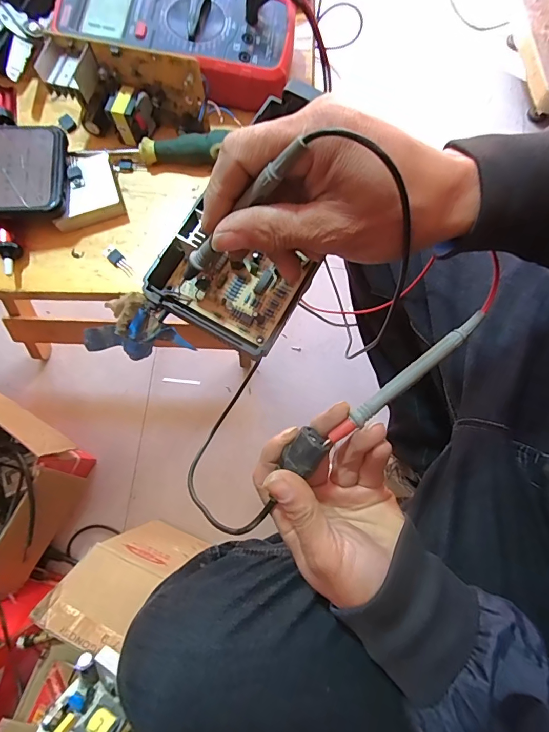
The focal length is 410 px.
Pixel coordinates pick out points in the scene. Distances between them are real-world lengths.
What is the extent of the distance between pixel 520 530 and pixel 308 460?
227 mm

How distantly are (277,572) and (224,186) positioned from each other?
0.280 meters

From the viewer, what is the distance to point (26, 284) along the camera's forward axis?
31.3 centimetres

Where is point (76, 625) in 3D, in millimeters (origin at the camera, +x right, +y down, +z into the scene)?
(-206, 269, 427)

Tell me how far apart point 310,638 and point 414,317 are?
34.9 cm

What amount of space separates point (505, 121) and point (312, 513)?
1.148 m

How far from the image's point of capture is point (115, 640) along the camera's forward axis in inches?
16.75

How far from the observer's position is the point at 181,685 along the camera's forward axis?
0.879 feet

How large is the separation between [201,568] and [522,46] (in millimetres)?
1315

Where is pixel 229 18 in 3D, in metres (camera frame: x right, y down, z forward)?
(-0.035, -0.273, 0.314)

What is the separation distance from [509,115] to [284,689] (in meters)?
1.227

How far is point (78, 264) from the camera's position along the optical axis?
0.315m

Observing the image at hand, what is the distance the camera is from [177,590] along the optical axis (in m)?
0.308

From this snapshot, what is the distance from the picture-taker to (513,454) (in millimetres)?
387

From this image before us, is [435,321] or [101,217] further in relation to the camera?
[435,321]

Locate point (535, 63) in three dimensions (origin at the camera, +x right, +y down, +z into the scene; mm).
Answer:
(596, -691, 917)

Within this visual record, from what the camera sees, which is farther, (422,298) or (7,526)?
(7,526)

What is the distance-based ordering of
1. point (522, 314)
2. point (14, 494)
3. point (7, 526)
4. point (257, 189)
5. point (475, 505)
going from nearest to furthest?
point (257, 189) → point (475, 505) → point (522, 314) → point (7, 526) → point (14, 494)

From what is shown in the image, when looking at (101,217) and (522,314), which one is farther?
(522,314)

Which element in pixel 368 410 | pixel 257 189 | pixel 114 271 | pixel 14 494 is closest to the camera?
pixel 257 189

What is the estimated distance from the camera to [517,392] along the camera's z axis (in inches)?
16.15

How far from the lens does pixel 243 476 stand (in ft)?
2.624

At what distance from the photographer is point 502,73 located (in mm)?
1011
